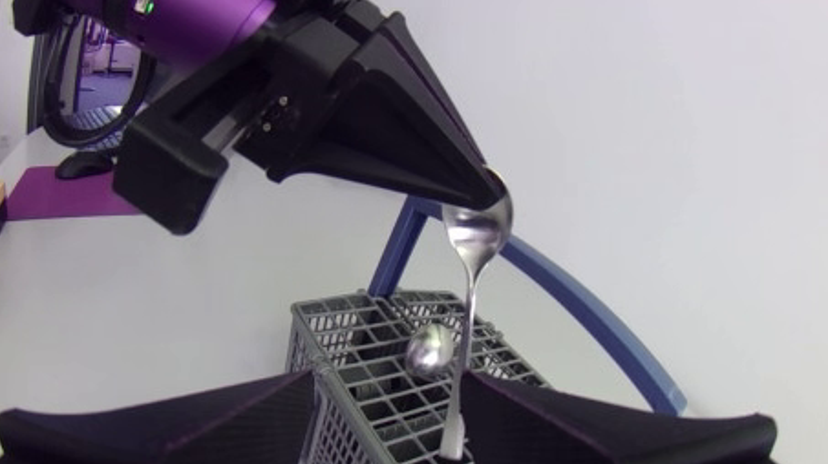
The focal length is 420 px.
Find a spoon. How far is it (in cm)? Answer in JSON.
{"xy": [432, 344], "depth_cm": 24.5}
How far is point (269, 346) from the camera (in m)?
0.406
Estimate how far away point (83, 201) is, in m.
0.527
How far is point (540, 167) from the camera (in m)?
0.747
